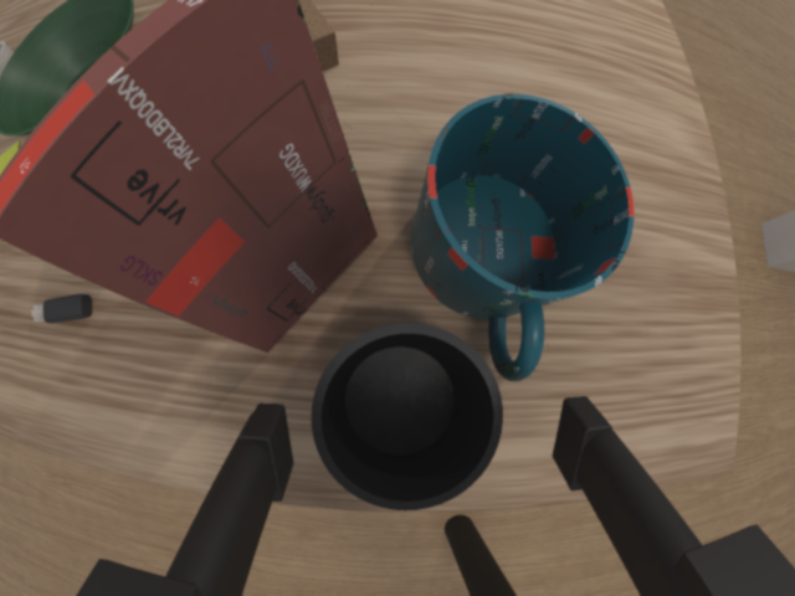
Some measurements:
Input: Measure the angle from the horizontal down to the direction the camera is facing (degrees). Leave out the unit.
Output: 81
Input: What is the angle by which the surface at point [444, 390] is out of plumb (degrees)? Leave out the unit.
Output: 90
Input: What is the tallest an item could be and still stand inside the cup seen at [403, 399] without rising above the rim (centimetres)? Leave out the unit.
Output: 7
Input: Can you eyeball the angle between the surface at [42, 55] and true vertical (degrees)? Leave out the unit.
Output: 37
